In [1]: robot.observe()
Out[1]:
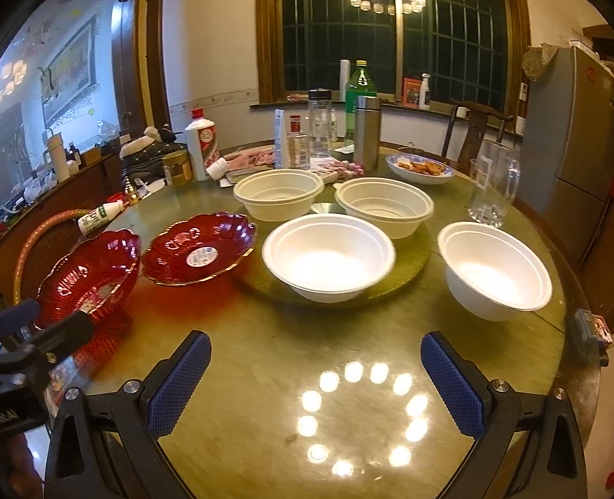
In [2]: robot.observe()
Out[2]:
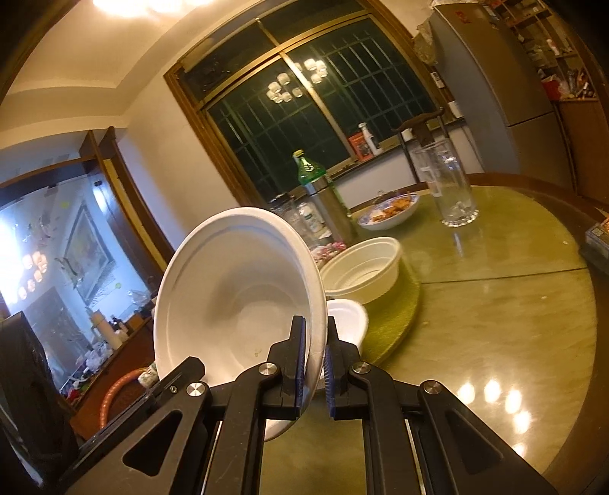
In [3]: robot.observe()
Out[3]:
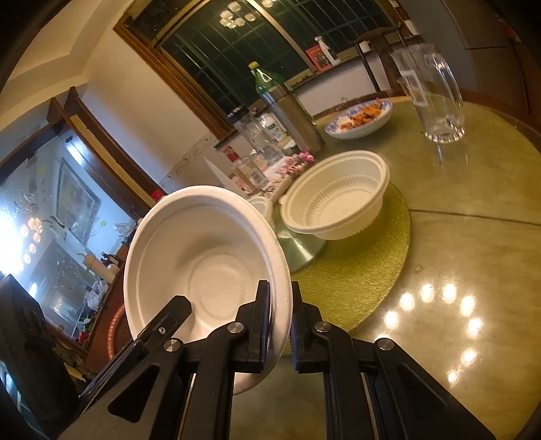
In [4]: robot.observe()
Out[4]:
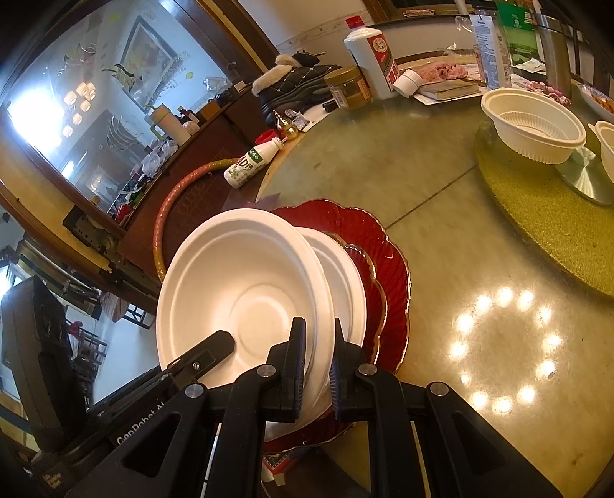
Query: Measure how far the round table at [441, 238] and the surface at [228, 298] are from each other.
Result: 202 mm
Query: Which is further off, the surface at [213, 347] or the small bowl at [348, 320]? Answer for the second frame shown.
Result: The small bowl at [348, 320]
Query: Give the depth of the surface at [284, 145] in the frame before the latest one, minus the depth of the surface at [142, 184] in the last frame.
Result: -143 mm
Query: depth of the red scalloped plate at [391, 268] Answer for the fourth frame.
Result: 136 mm
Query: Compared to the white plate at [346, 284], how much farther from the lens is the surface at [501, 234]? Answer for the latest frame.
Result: 40 mm
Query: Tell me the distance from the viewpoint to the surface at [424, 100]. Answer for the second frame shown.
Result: 1408 mm
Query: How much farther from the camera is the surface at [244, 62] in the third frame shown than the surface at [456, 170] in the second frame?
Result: 969 mm
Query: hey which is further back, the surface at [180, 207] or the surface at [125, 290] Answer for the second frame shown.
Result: The surface at [180, 207]
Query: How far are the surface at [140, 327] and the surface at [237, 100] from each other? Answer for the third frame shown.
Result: 1805 mm
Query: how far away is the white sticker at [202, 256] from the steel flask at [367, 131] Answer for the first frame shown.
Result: 460 mm
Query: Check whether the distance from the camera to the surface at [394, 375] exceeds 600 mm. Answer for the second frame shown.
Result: No
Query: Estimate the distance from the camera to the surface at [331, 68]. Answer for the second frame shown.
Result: 1403 mm
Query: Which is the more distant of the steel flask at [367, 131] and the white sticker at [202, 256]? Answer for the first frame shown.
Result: The steel flask
